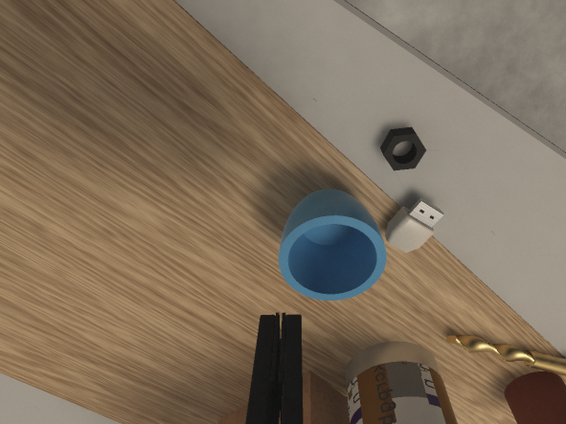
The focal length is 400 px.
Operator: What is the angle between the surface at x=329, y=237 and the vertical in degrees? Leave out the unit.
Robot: 90
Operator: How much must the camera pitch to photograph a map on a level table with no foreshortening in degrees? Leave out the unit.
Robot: 31
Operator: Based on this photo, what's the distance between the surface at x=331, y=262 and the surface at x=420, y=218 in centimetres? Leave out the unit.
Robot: 5
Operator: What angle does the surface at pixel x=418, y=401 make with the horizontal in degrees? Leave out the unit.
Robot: 90
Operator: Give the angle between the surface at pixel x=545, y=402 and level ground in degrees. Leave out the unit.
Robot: 90
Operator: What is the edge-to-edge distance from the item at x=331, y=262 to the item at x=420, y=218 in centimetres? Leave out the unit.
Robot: 1
